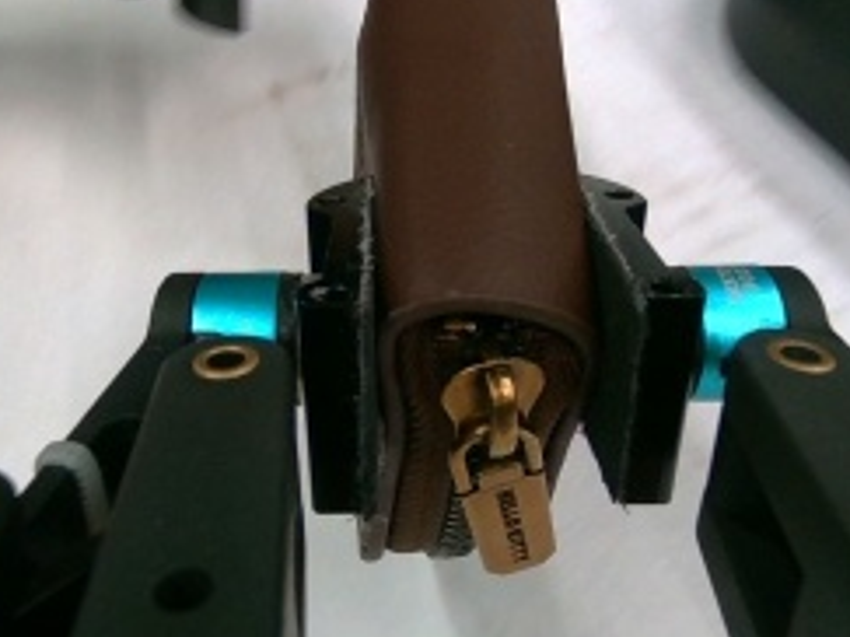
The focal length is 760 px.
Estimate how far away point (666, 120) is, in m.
0.240
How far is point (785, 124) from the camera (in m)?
0.232
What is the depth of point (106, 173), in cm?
26.4
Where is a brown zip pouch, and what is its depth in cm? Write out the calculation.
Location: (466, 169)
Edges: (373, 218), (583, 214)
Span in pixels = √((583 - 373)² + (218 - 214)²) = 210 px
Real span ≈ 2.7 cm
Distance = focal length × real span / span in pixels = 760 × 2.7 / 210 = 9.8 cm
